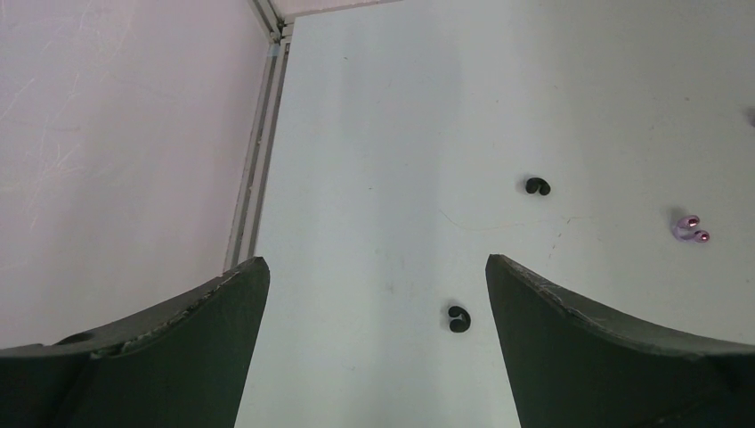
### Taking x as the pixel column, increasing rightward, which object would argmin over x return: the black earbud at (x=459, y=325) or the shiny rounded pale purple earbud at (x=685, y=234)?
The black earbud.

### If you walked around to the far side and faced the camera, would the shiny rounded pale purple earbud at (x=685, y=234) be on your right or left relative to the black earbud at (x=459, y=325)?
Left.

